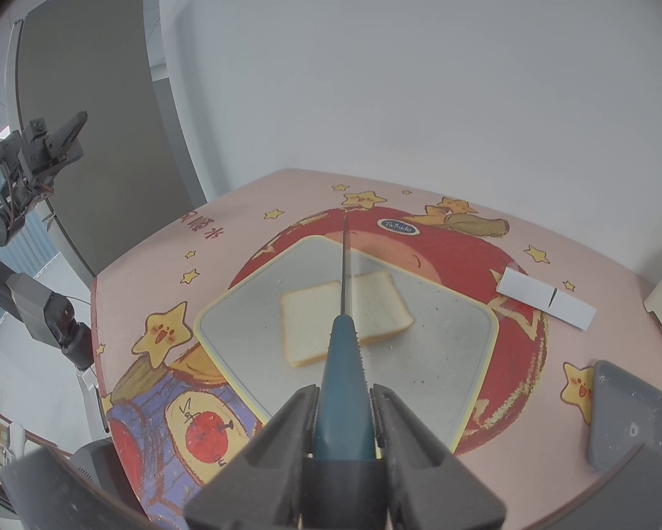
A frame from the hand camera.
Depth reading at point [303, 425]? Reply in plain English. 60 mm or so.
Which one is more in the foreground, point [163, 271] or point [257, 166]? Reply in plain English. Should be point [163, 271].
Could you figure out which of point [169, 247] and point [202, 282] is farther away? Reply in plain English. Point [169, 247].
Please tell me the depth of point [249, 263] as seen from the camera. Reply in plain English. 282 mm, roughly.
